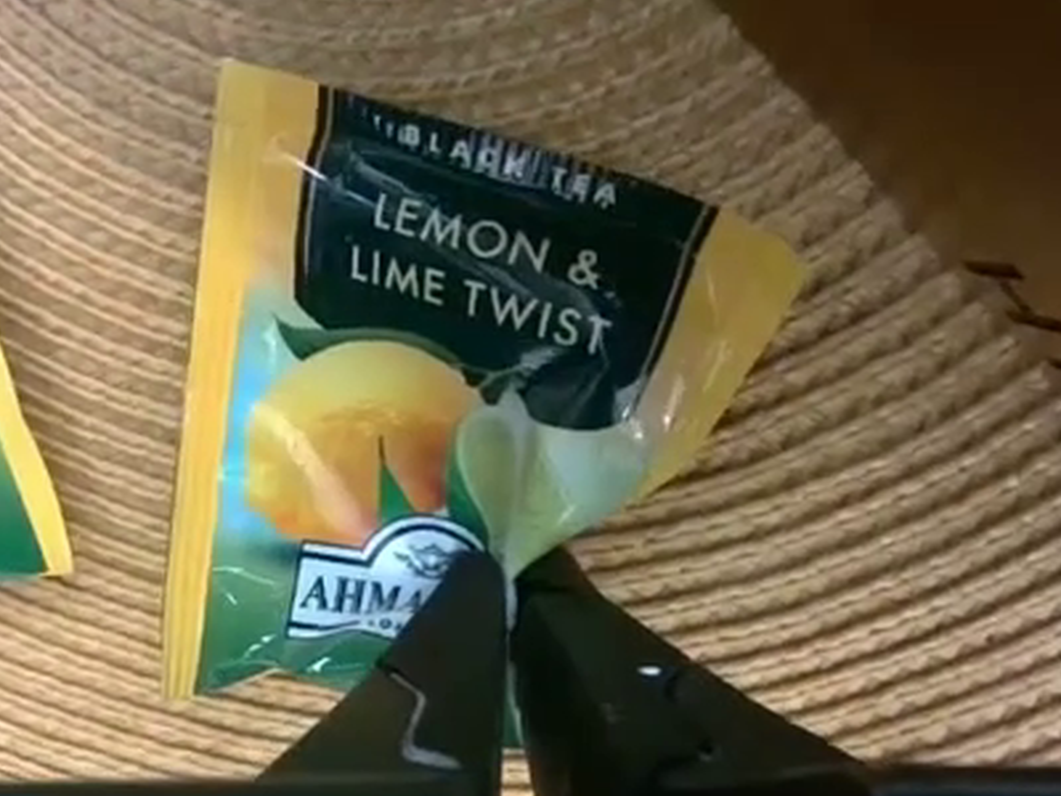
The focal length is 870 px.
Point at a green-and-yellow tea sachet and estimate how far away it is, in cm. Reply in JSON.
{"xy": [489, 314], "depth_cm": 9.7}
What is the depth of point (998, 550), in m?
0.099
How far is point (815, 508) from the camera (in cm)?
10.0
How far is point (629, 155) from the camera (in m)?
0.093
